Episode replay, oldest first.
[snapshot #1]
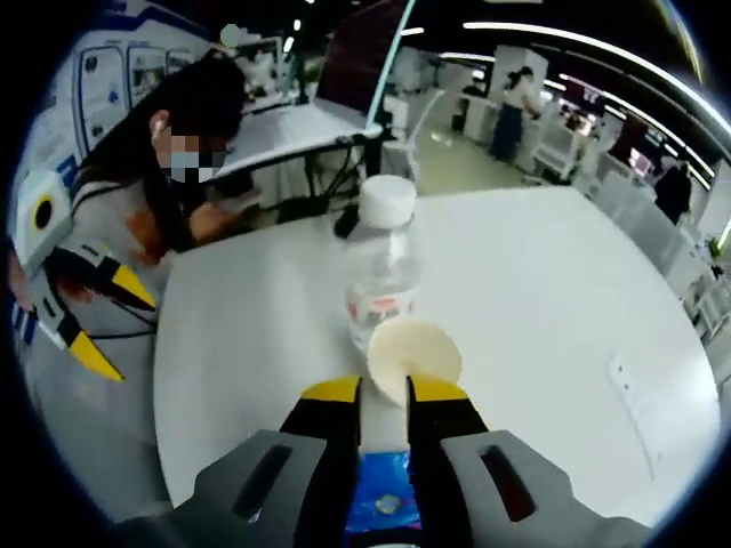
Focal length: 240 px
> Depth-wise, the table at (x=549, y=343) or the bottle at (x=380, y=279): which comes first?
The bottle.
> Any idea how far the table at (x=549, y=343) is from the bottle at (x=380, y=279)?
259 mm.
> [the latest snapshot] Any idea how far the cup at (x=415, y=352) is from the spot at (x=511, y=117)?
3396 mm.
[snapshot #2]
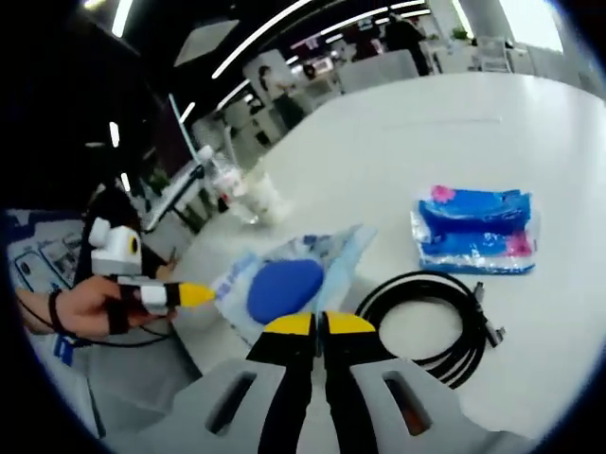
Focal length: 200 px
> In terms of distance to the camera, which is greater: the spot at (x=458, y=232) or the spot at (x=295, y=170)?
The spot at (x=295, y=170).
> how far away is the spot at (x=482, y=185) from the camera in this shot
180 mm.
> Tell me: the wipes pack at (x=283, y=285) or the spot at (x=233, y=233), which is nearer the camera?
The wipes pack at (x=283, y=285).
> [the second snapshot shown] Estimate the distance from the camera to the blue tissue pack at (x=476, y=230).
145 mm.
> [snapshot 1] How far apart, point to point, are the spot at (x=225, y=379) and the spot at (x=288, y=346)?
84 mm.
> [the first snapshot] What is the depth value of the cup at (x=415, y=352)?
170 mm.
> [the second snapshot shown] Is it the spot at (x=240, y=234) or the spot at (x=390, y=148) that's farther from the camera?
The spot at (x=240, y=234).
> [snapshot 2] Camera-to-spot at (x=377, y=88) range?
781 mm.
